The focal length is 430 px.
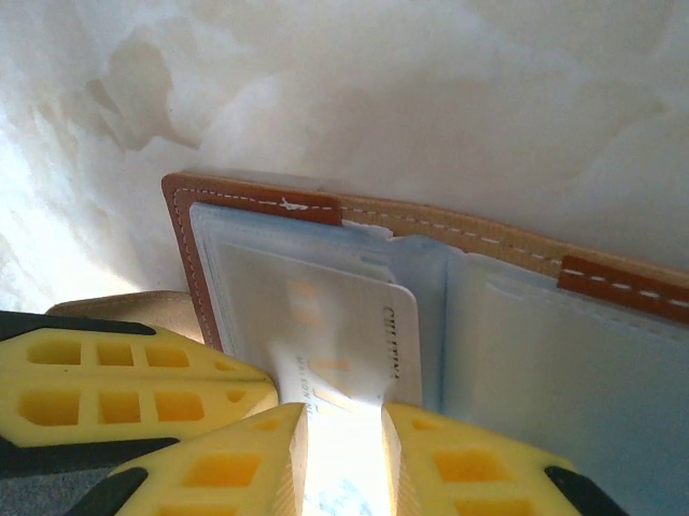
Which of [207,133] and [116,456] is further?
[207,133]

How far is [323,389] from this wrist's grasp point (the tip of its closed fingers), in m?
0.012

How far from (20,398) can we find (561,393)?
0.320 feet

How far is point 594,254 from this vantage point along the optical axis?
2.45 inches

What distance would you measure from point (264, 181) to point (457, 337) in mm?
55

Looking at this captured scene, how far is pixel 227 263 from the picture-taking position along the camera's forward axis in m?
0.107

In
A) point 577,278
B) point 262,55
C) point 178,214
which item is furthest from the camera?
point 178,214

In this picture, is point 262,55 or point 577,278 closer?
point 577,278

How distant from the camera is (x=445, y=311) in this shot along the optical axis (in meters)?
0.079

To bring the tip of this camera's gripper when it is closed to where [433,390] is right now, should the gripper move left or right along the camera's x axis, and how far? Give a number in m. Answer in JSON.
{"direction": "right", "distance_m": 0.017}

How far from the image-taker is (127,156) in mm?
126

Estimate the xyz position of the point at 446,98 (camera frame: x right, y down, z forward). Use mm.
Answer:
(16, -27, 68)

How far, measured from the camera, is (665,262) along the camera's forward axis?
61 millimetres

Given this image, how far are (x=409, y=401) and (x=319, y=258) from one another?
0.035 metres

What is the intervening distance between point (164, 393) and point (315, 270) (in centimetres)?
4.5

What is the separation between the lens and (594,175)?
0.062 metres

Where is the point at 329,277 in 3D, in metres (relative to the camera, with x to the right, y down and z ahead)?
(-0.003, 0.003, 0.086)

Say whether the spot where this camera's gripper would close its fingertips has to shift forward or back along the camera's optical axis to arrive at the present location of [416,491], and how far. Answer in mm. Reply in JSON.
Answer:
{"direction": "back", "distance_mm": 34}

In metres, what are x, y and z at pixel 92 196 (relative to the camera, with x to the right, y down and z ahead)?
(-0.090, -0.024, 0.150)

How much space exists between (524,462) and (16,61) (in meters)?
0.182

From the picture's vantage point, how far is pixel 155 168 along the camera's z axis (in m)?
0.121

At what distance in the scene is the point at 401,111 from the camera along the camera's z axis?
2.89 inches

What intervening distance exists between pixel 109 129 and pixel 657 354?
14.3 cm

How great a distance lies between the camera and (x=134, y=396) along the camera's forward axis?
91 mm

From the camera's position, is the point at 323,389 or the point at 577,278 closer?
the point at 577,278

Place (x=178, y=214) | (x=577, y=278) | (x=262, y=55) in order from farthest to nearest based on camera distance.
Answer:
(x=178, y=214)
(x=262, y=55)
(x=577, y=278)

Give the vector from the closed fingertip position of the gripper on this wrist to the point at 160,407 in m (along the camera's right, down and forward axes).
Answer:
(-0.042, -0.003, 0.000)
